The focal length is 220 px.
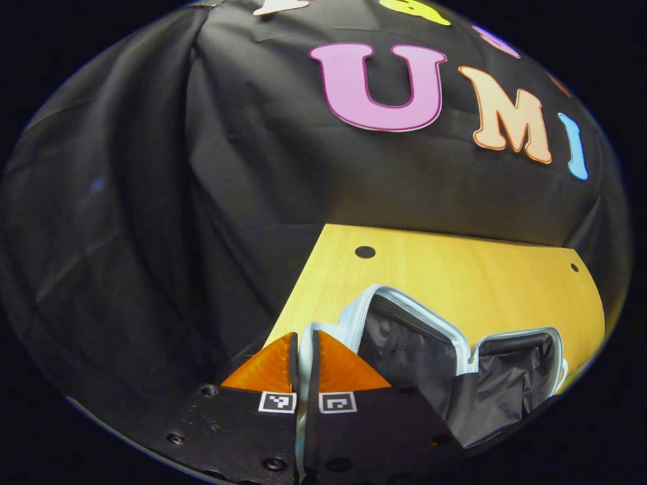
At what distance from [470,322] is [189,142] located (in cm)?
83.1

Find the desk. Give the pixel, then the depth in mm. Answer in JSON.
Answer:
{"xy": [485, 282], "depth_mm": 408}

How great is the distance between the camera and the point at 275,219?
2.134ft

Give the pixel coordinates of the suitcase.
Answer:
(418, 340)

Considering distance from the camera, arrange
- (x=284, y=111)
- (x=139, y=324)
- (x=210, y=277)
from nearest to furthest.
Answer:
(x=139, y=324) < (x=284, y=111) < (x=210, y=277)

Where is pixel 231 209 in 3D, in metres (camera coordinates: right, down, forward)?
(-0.281, -0.118, 0.613)

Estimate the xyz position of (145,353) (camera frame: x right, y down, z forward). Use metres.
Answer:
(-0.408, 0.295, 0.303)

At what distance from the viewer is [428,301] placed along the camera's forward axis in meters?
0.384

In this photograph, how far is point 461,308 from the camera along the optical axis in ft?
1.164

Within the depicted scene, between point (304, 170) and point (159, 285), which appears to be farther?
point (304, 170)

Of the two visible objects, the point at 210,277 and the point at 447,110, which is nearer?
the point at 447,110

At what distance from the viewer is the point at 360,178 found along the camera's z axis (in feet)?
1.774

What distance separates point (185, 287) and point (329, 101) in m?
0.659

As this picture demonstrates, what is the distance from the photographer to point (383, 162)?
1.626 ft

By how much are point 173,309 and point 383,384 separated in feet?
1.809

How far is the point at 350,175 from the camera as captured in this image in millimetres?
542

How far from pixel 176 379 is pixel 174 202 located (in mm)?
553

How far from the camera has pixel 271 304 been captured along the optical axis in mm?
822

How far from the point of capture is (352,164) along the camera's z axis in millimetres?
521
